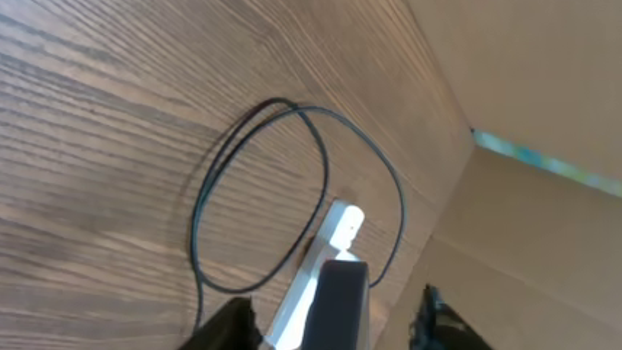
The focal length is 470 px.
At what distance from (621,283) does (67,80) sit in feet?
2.800

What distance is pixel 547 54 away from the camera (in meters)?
0.535

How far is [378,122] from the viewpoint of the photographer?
63.9 cm

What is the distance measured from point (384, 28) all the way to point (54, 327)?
45.2 centimetres

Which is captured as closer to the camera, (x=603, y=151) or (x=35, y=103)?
(x=35, y=103)

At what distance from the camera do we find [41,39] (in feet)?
0.970

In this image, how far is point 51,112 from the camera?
0.317m

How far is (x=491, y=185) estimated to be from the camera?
0.923 m

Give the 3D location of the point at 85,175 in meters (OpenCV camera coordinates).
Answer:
(-0.162, 0.000, 0.352)

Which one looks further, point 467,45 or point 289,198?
point 467,45

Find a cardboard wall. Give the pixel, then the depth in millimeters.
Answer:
(576, 25), 456 millimeters

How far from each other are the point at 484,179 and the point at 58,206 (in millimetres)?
790

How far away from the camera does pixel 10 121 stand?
301 millimetres

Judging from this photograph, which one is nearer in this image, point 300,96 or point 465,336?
point 465,336

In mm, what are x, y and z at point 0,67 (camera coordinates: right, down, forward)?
(-181, -63, 285)

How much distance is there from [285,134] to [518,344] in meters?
0.606

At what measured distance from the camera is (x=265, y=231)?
1.770 feet

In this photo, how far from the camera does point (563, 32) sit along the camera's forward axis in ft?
1.575
